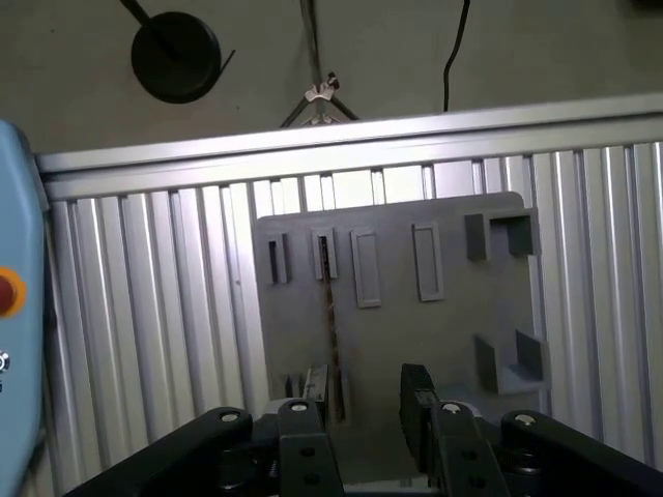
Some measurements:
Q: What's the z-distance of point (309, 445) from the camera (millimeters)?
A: 94
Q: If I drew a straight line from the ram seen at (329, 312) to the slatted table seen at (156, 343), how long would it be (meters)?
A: 0.139
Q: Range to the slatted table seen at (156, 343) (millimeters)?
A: 320
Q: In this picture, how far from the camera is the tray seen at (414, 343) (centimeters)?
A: 31.4
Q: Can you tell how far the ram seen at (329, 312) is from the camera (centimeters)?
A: 31.2
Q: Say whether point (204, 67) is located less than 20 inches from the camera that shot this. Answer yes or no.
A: no
